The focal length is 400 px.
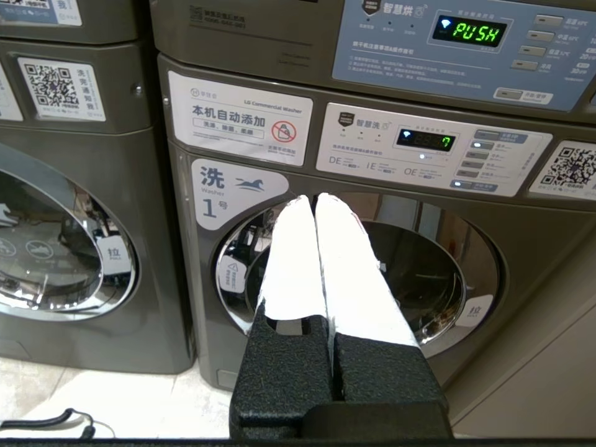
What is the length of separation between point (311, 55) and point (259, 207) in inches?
9.85

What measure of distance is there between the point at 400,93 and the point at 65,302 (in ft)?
2.798

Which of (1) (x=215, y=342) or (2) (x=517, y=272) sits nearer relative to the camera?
(2) (x=517, y=272)

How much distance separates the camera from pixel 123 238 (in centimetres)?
74.7

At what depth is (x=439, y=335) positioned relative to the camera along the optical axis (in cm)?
83.7

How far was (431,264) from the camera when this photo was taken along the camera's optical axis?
2.350 ft

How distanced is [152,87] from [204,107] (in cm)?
10.9

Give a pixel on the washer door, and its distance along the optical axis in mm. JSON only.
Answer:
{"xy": [421, 270], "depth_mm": 728}

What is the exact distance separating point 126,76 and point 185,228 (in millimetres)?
273

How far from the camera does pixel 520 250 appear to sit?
661 millimetres

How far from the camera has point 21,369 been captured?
1135 mm

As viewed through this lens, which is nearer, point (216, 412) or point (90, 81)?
point (90, 81)

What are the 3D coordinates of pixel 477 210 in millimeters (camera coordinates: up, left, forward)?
(19, -259, 593)

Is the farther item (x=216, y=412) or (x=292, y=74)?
(x=216, y=412)

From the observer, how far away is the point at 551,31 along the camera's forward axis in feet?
1.344

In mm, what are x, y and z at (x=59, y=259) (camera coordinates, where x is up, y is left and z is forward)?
(-73, 490, 802)

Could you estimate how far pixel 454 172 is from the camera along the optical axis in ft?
1.779

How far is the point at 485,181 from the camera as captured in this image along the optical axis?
55.1cm
